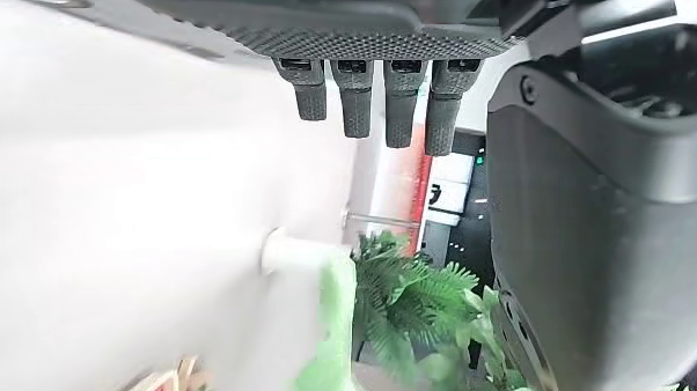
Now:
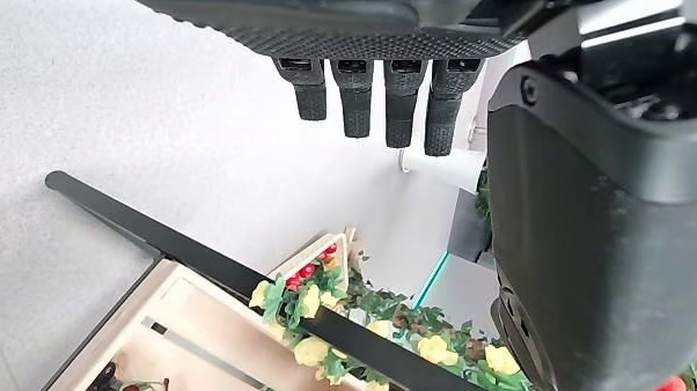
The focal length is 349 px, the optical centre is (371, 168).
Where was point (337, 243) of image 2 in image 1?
[165, 385]
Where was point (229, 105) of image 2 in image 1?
[3, 233]
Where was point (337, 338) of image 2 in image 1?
out of view
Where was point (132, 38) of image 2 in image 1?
out of view
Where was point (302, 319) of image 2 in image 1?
out of view
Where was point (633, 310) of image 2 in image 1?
on the gripper
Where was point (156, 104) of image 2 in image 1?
out of view
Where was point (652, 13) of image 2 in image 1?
moved
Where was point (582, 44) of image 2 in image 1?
on the gripper
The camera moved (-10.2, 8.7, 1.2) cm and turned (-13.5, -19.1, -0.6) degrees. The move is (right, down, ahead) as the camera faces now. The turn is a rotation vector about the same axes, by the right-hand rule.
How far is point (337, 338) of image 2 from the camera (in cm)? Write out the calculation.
Match in image 1: out of view, so can't triangulate
Estimated depth: about 36.2 cm
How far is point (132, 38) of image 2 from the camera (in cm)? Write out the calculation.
Match in image 1: out of view, so can't triangulate
Estimated depth: about 63.0 cm
